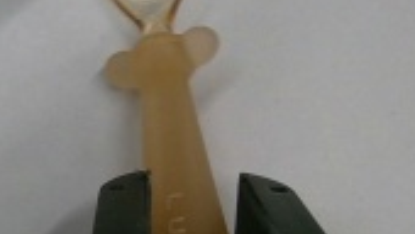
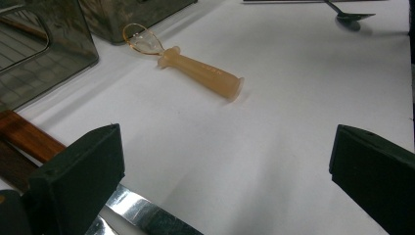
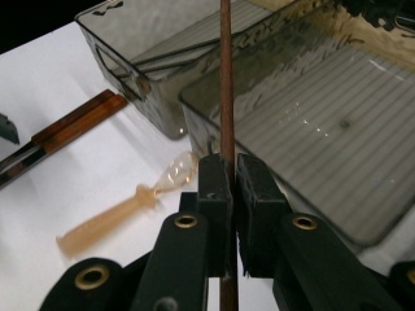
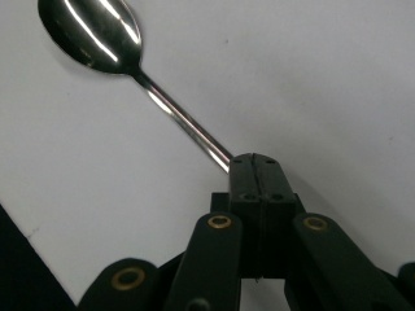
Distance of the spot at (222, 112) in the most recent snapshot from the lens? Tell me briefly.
Maybe 12.2 cm.

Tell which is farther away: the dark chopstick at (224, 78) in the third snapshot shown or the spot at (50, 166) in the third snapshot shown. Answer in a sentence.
The spot at (50, 166) in the third snapshot shown is the farther one.

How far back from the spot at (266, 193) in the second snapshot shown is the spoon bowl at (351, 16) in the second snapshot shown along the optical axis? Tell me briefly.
14.6 cm, approximately.

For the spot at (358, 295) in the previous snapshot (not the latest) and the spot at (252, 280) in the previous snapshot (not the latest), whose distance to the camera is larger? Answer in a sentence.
The spot at (252, 280) in the previous snapshot (not the latest), it's more distant.

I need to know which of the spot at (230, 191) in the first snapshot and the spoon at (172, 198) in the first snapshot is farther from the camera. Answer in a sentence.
The spot at (230, 191) in the first snapshot is further.

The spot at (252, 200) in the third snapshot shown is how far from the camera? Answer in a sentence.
The spot at (252, 200) in the third snapshot shown sits about 7.4 cm away.

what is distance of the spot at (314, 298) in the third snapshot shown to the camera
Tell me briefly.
Around 5.0 cm.

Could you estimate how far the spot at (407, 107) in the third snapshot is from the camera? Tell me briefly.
Depth: 27.4 cm.

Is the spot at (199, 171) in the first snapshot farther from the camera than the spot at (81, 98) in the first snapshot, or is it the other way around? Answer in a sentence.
The farther one is the spot at (81, 98) in the first snapshot.

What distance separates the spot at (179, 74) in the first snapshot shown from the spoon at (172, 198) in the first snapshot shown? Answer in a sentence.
It comes to 3.1 cm.

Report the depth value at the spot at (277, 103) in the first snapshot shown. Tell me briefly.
13.3 cm, roughly.

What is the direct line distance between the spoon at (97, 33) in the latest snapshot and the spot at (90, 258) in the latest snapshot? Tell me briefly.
Just about 9.4 cm.

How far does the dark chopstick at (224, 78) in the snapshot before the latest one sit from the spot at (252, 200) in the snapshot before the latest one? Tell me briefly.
Somewhere around 7.9 cm.

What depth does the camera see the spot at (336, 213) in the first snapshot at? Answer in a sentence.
That's 11.9 cm.

